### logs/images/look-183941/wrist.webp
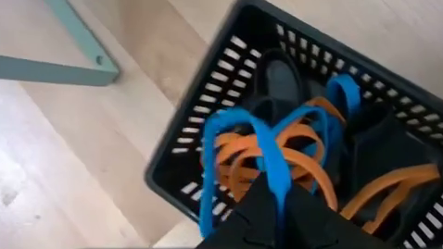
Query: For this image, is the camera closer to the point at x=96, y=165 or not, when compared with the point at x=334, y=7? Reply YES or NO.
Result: NO
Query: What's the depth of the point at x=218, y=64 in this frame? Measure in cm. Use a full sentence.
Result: Relative to the camera, the point at x=218, y=64 sits at a depth of 15.8 cm.
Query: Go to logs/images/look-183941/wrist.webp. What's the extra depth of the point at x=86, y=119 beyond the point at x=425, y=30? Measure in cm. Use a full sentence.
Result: How much farther the point at x=86, y=119 is than the point at x=425, y=30 from the camera: 8.6 cm.
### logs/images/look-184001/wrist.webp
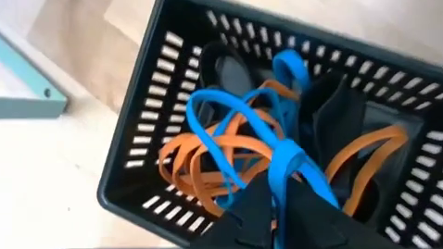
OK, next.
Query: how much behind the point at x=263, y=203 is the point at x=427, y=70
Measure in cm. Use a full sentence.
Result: Behind the point at x=263, y=203, at a greater camera distance, sits the point at x=427, y=70, by 3.1 cm.
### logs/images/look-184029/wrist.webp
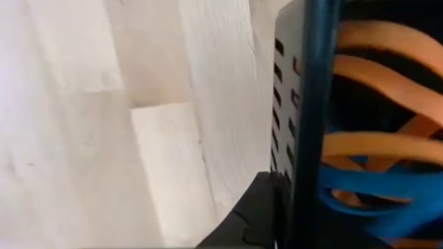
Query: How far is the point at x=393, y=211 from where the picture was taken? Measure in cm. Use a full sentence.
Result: The range from the camera to the point at x=393, y=211 is 8.9 cm.
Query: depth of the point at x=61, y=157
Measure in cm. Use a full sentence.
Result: In this image, the depth of the point at x=61, y=157 is roughly 22.6 cm.
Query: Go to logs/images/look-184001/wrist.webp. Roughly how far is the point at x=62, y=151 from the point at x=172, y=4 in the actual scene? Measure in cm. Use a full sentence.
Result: The 3D distance between the point at x=62, y=151 and the point at x=172, y=4 comes to 14.7 cm.
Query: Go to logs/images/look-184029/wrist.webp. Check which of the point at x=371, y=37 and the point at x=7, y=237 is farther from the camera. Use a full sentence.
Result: Ranking the point at x=371, y=37 and the point at x=7, y=237 by depth, the farther comes out as the point at x=7, y=237.
